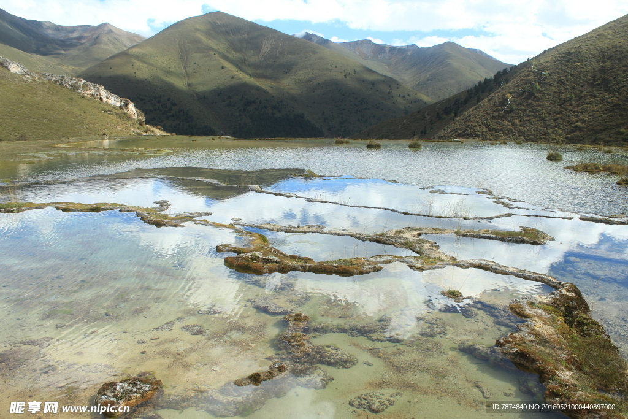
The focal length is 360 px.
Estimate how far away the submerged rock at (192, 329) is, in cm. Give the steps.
Edges: (181, 329), (203, 328)
Actual size ~ 36.3 cm
Size in pixels = sqrt((203 - 181)**2 + (329 - 328)**2) = 22 px
Depth = focal length * actual size / size in pixels = 360 * 36.3 / 22 = 594.0 cm
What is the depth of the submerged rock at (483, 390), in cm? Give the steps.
Edges: (475, 381), (489, 397)
Actual size ~ 27.4 cm
Size in pixels = sqrt((489 - 475)**2 + (397 - 381)**2) = 21 px
Depth = focal length * actual size / size in pixels = 360 * 27.4 / 21 = 469.7 cm
